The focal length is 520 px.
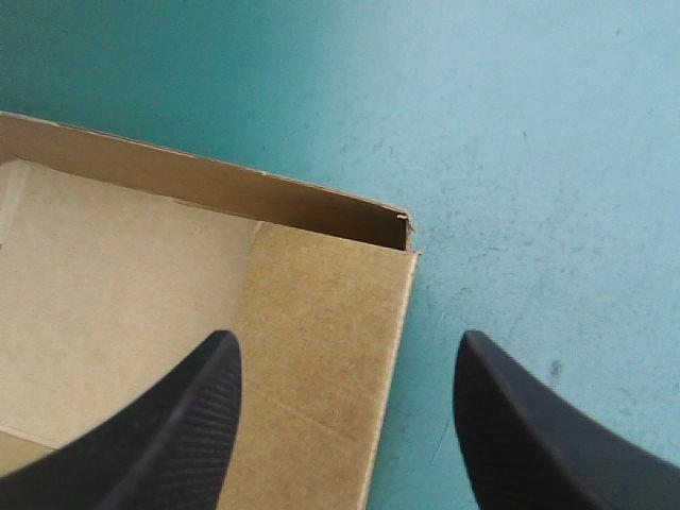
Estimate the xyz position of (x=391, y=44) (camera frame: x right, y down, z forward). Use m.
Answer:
(0.035, -0.125, 0.352)

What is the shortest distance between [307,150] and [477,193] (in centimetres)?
11.5

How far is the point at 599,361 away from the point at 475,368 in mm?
253

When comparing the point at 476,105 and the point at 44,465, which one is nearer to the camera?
the point at 44,465

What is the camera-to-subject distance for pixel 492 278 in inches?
12.95

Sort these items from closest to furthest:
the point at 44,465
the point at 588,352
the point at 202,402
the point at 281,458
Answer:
1. the point at 44,465
2. the point at 202,402
3. the point at 281,458
4. the point at 588,352

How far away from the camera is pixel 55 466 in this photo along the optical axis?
0.224 ft

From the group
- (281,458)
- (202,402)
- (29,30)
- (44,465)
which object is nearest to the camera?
(44,465)

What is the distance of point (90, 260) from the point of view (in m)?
0.36

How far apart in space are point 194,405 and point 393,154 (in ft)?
0.90

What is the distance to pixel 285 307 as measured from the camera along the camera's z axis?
245 millimetres

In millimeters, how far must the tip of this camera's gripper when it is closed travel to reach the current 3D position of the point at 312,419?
118

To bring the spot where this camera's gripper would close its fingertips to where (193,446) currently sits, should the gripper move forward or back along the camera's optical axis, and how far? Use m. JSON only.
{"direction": "back", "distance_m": 0.033}

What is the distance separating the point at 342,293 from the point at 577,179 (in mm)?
186

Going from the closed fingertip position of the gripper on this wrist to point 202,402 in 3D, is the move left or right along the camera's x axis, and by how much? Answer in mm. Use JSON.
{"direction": "left", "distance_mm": 25}

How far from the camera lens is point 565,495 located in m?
0.07

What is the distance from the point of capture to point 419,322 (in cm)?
33.2

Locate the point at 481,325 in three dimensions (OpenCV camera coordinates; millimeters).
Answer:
(89, 59, 327)

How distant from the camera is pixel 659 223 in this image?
32.0 centimetres

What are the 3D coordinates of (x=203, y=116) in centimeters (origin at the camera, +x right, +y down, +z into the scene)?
(-9.4, -7.9, 36.5)

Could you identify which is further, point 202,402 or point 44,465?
point 202,402

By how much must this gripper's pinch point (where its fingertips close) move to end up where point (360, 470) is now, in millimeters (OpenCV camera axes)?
(8, 66, 94)

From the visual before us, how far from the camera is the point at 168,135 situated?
36.6cm

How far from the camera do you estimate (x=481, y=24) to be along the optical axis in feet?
1.14

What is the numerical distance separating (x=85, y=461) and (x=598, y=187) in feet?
1.07

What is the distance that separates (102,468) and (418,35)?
13.19 inches
